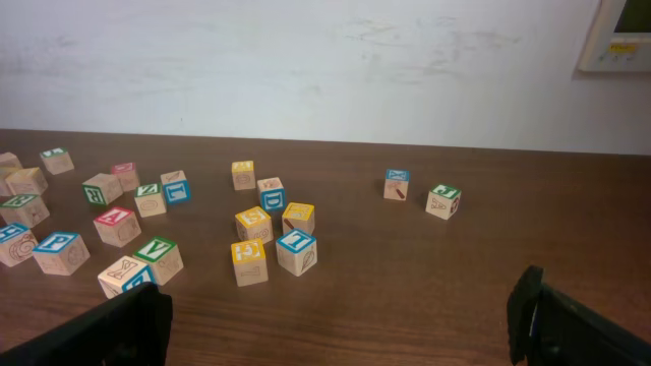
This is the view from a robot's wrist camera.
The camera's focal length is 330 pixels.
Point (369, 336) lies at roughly 27 centimeters from the camera.
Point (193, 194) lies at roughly 47 centimeters from the camera.
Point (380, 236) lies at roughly 39 centimeters from the camera.
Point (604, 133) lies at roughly 57 centimeters from the camera.
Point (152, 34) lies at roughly 57 centimeters from the camera.
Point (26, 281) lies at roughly 33 centimeters from the camera.
